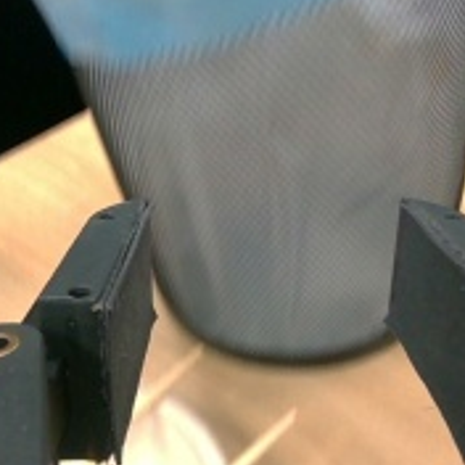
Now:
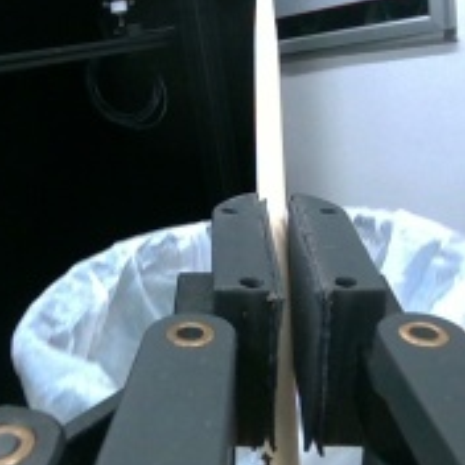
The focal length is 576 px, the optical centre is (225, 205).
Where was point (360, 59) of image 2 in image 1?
out of view
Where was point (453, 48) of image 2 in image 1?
out of view
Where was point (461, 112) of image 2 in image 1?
out of view
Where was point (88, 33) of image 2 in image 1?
out of view
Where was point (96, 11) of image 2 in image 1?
out of view
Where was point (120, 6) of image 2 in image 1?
out of view
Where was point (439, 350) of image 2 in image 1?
on the gripper
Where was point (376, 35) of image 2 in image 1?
out of view
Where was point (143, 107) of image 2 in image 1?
out of view
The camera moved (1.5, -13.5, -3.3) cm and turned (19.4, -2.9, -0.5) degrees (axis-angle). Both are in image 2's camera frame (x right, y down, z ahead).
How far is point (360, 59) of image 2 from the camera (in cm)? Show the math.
Match in image 1: out of view, so can't triangulate
Estimated depth ≈ 162.6 cm
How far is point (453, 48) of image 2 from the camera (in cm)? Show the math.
Match in image 1: out of view, so can't triangulate
Estimated depth ≈ 143.9 cm
